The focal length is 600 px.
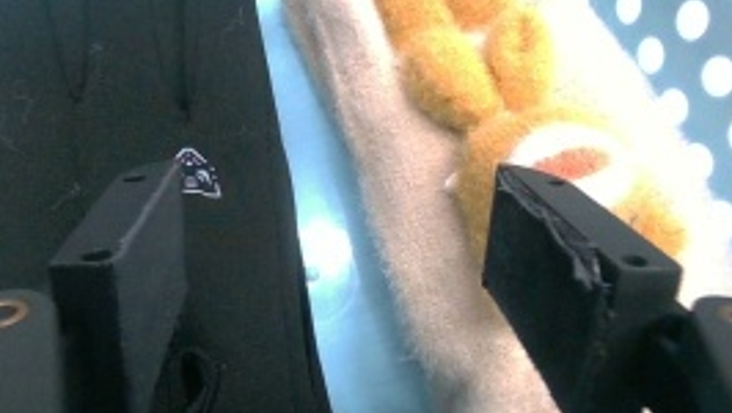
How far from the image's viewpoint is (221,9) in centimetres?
16.1

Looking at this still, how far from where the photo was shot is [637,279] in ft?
0.252

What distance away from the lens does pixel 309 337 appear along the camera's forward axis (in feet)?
0.499

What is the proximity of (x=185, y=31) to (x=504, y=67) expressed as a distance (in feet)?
0.268

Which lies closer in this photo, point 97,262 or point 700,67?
point 97,262

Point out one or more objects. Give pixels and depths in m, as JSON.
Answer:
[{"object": "black glove", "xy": [116, 141], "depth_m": 0.138}, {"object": "cream-and-orange plush glove", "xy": [433, 169], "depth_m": 0.144}]

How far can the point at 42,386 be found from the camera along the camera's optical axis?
56mm

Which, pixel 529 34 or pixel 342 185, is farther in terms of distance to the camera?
pixel 342 185

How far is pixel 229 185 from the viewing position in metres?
0.145

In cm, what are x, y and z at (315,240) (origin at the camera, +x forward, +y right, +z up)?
(17.3, -1.5, -1.0)

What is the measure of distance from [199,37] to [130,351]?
0.341ft

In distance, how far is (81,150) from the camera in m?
0.136

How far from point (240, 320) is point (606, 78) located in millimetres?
103

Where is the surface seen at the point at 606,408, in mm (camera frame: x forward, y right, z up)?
(83, 32, -27)

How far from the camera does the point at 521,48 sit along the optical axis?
0.145 meters

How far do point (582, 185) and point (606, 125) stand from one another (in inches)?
0.78

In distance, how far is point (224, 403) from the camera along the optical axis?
127 millimetres

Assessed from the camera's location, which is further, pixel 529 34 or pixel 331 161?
pixel 331 161
